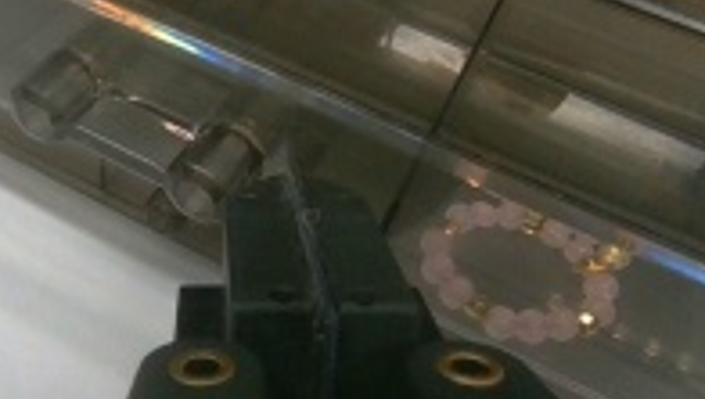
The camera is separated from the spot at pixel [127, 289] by 18.6 centimeters.
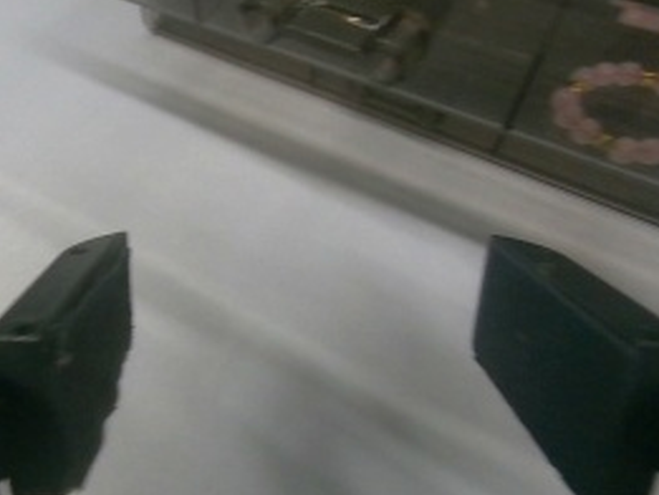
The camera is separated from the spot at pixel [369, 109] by 20.9 centimeters.
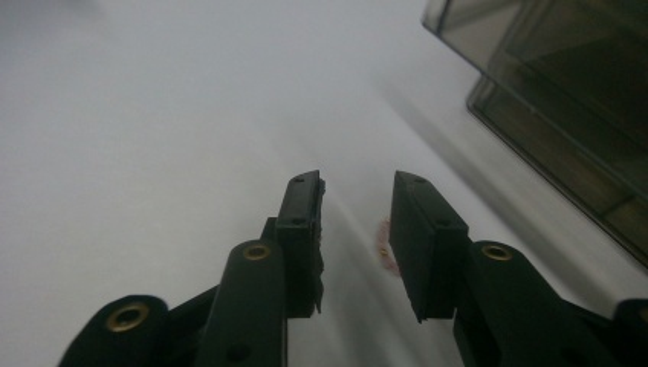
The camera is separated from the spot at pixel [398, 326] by 12.0 centimeters.
